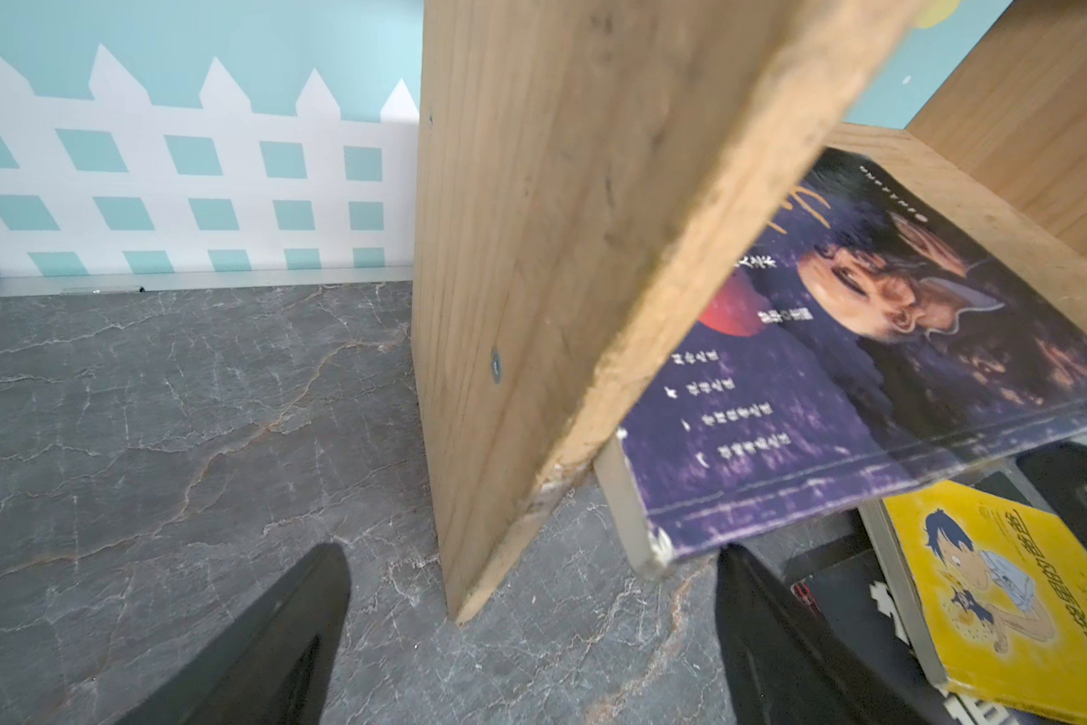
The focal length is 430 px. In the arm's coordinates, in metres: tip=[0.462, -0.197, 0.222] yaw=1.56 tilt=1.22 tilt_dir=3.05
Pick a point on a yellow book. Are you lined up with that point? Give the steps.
Yellow book: at (1031, 637)
Where the gripper would land if lowered straight down: (441, 685)
Offset right in the picture ~ 0.407 m
Offset up in the picture ~ 0.026 m
Picture right, in the arm's axes = (cos(yaw), sin(yaw)) = (cos(1.56), sin(1.56)) = (0.011, 1.000)
Picture up, in the arm's axes = (-sin(yaw), cos(yaw)) = (-1.000, 0.011)
Move = offset right * picture right + offset up * picture up = 0.407 * (0.011, 1.000) + 0.026 * (-1.000, 0.011) = (-0.022, 0.407) m
Goal = tip + move = (0.462, -0.197) + (-0.022, 0.407) = (0.440, 0.210) m
Distance to move = sqrt((-0.022)**2 + 0.407**2) = 0.408 m
Lined up (within 0.02 m)? 0.408 >= 0.02, so no
